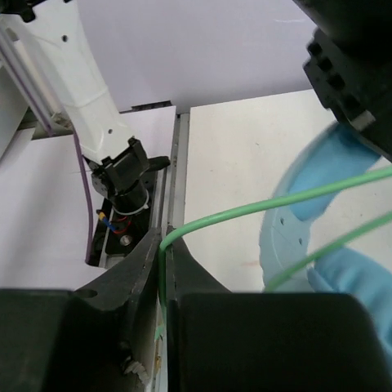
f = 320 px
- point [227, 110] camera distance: 0.71 metres
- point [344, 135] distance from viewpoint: 0.19 metres
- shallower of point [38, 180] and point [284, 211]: point [284, 211]
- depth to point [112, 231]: 0.52 metres
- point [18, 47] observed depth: 0.63 metres
